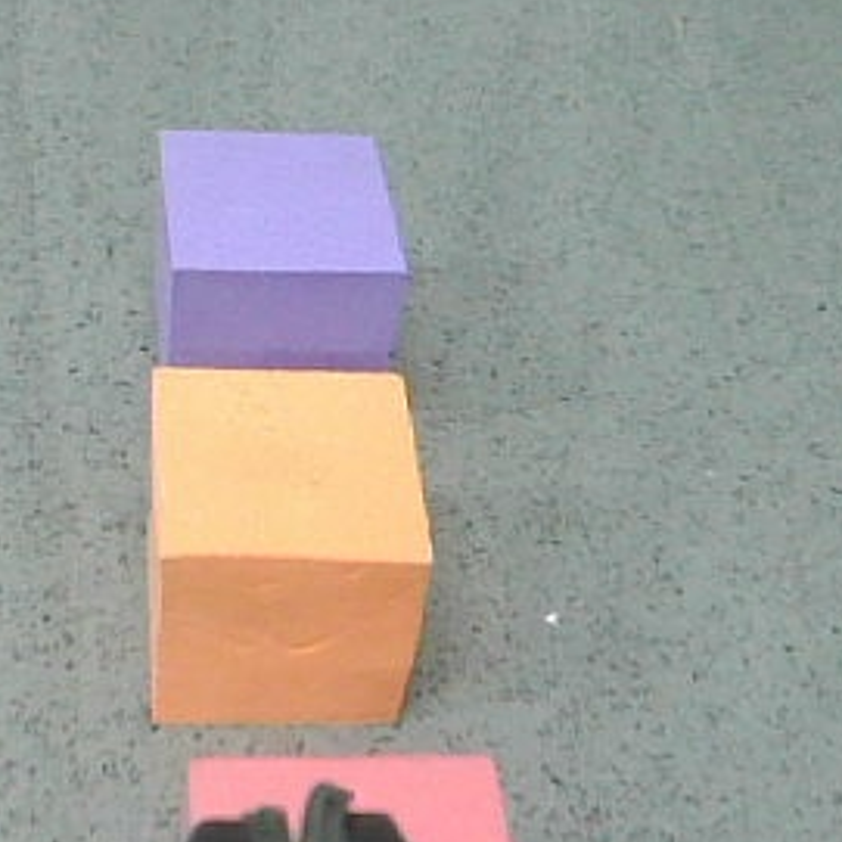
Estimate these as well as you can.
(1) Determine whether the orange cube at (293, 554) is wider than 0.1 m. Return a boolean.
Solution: false
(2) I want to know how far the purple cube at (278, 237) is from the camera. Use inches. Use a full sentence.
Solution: In this image, the depth of the purple cube at (278, 237) is roughly 15.4 in.
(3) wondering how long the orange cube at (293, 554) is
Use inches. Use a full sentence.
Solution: Tip to tip, the orange cube at (293, 554) measures about 3.2 in.
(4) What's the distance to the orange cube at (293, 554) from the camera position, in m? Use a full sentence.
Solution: The orange cube at (293, 554) has a depth from the camera of 0.318 m.
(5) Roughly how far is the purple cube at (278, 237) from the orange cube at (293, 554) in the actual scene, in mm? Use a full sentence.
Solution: The estimated distance from the orange cube at (293, 554) to the purple cube at (278, 237) is 110 mm.
